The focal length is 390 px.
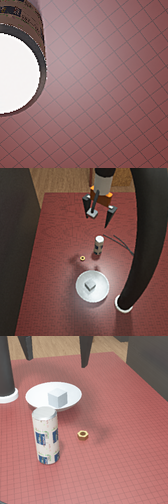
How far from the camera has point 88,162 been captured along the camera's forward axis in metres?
0.39

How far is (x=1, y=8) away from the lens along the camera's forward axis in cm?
25.5

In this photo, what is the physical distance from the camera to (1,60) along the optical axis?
20.6 cm

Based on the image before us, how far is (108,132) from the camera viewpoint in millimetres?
377

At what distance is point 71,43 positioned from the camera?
345 mm

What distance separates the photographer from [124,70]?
0.36 m

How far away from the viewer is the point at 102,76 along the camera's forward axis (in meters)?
0.36

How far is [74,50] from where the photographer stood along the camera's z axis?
0.35 metres
